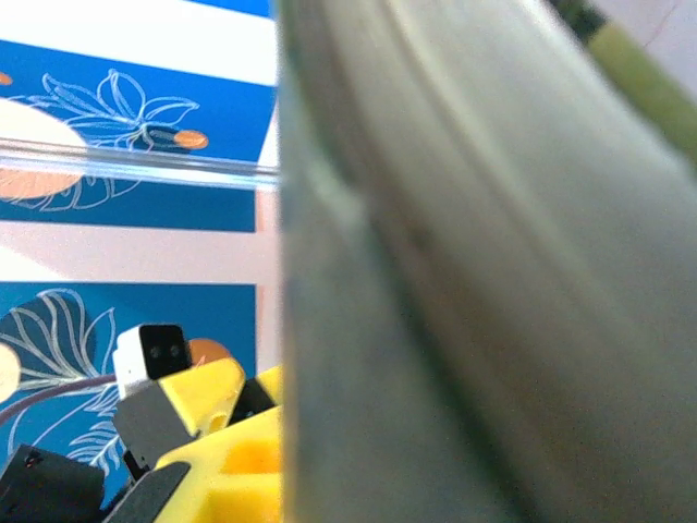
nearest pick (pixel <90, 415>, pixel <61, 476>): pixel <61, 476>
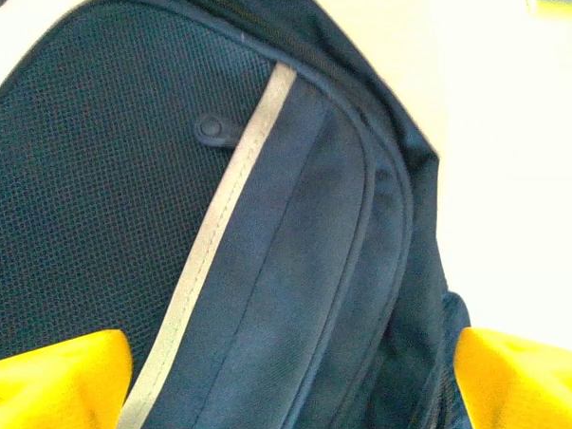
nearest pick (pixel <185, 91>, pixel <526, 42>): pixel <185, 91>
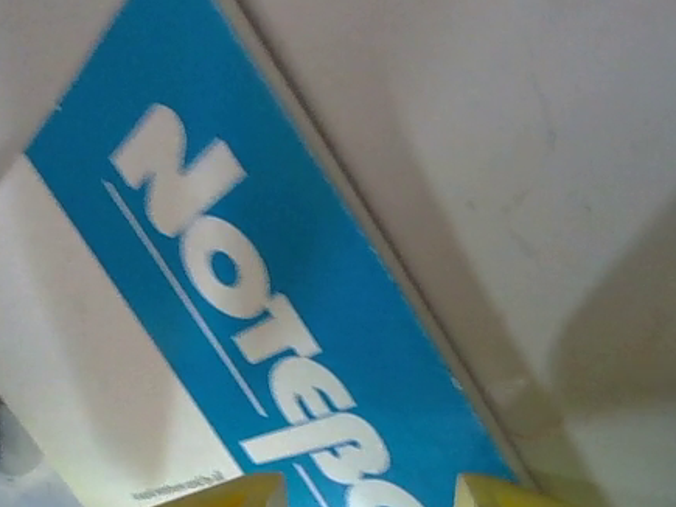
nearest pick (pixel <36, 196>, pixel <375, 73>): pixel <375, 73>
